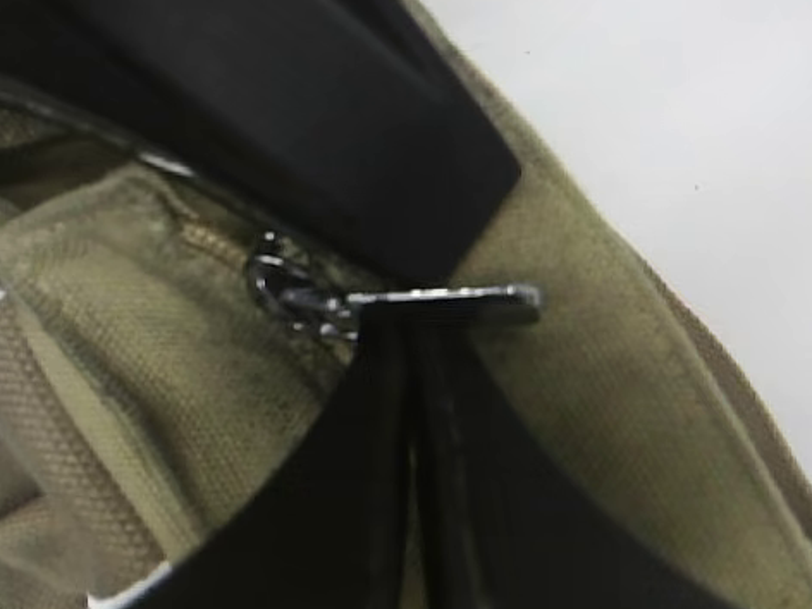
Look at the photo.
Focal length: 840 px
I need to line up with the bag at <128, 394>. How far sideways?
That's 0.041 m left.
